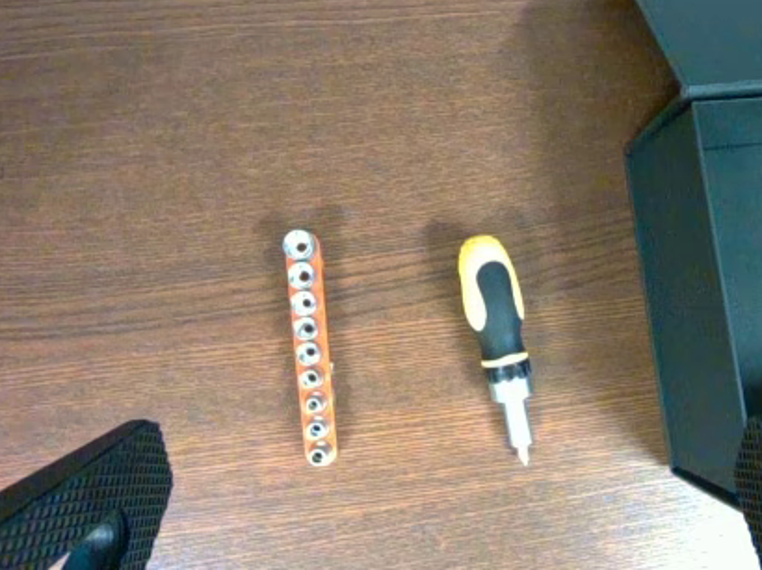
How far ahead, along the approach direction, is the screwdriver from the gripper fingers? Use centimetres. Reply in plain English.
The remaining forward travel before the fingers are even with the screwdriver is 18.5 centimetres.
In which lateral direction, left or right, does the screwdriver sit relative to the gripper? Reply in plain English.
Aligning the TCP with the screwdriver requires a shift to the right.
